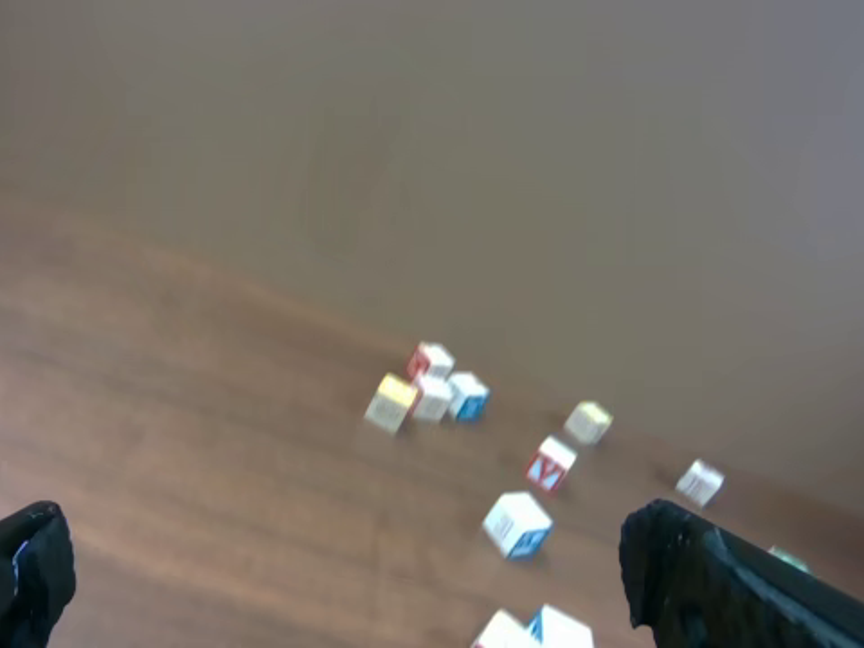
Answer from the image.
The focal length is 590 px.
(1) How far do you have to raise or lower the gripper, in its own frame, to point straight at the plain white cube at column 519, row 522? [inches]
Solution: 9.0 in down
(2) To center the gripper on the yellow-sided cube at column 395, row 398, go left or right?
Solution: Right
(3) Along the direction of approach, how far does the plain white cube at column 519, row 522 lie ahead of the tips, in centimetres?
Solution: 23.2 cm
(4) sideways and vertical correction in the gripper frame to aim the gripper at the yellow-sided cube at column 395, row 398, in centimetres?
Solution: 3.0 cm to the right; 19.2 cm down
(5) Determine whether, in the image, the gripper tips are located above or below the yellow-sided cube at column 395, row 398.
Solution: Below
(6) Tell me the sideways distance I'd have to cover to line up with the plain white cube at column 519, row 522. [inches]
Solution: 4.4 in to the right
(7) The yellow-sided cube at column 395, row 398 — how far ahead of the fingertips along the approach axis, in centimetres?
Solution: 33.4 cm
